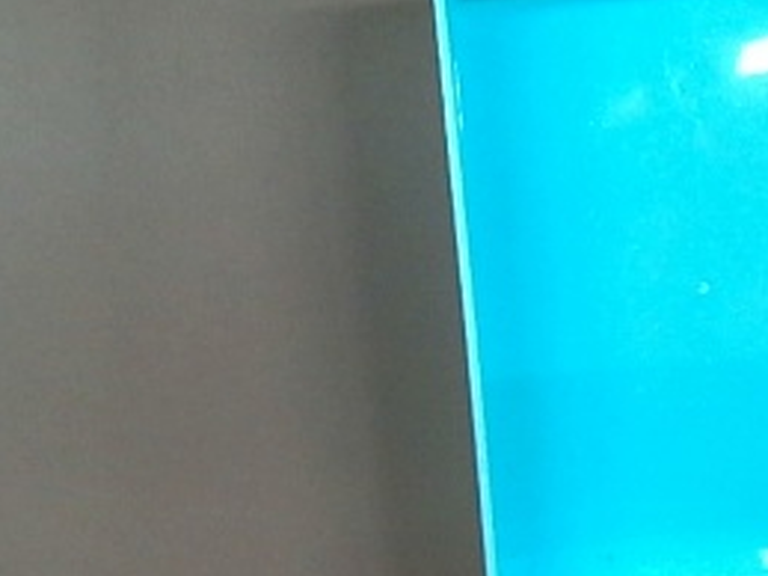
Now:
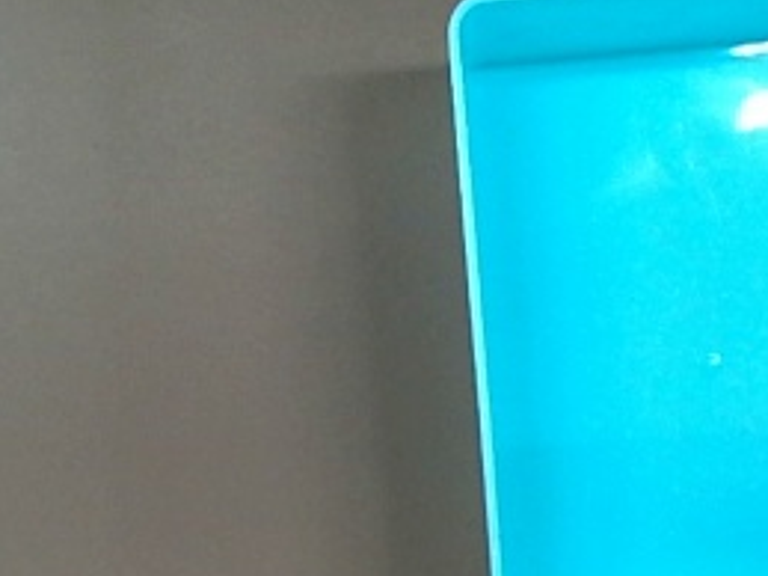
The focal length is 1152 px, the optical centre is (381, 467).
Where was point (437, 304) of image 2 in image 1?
[426, 236]
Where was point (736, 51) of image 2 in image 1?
out of view
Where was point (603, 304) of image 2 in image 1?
[591, 234]
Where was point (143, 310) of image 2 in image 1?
[136, 247]
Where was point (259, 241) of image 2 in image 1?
[249, 177]
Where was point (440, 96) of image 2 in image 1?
[425, 27]
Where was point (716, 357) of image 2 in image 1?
[704, 286]
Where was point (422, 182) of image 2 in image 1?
[410, 115]
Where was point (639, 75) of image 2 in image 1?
[625, 3]
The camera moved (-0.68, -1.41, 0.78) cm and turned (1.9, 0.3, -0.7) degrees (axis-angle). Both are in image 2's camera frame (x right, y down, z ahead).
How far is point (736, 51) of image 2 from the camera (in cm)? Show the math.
Same point in image 1: out of view, so can't triangulate
Depth ≈ 53.6 cm
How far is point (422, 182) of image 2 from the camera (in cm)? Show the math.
Same point in image 1: (410, 115)
Lens distortion: small
Corrected for the turn = (410, 115) rotated by (-1.9, -0.3, 0.7) degrees = (408, 157)
Parallax in y = 157 - 182 = -25 px
Pixels from centre = 157 - 467 = -310 px
Depth = (focal length · move down - pixels from centre · move ahead) / parallax = (1152 · (-1.41) - (-310) · 0.78) / (-25) = (-1624.32 - (-241.8)) / (-25) = -1382.52 / (-25) = 55.3 cm
